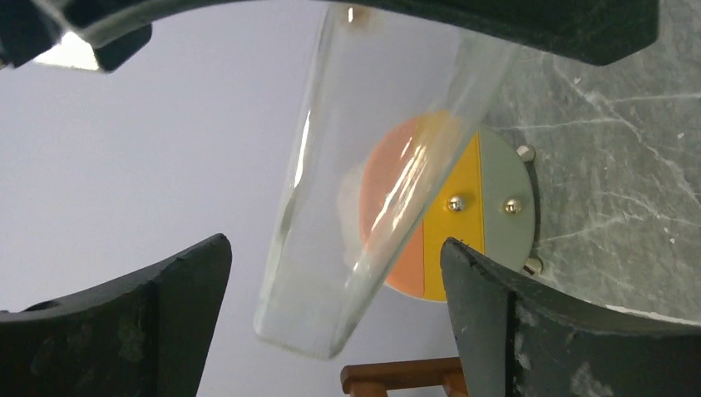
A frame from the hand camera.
1. Let me know the depth of the spot at (364, 210).
0.123 m
2. Which is farther away in this picture, the spot at (292, 122) or the spot at (614, 307)?
the spot at (292, 122)
3. How far is the spot at (204, 315) from me, looking through this camera?
0.121 m
4. Say the depth of the spot at (85, 25).
0.065 m
5. From the viewpoint of this shot, is the spot at (550, 299) under 0.06 m away? Reply YES or NO.
NO
6. Could you tell me how far apart the spot at (204, 315) and the spot at (85, 25) really are?
0.090 m
7. How far does the spot at (522, 225) lie from the point of view of this shot?
0.453 m
8. Please determine how far apart the spot at (292, 122) and the spot at (522, 225) are.
0.396 m
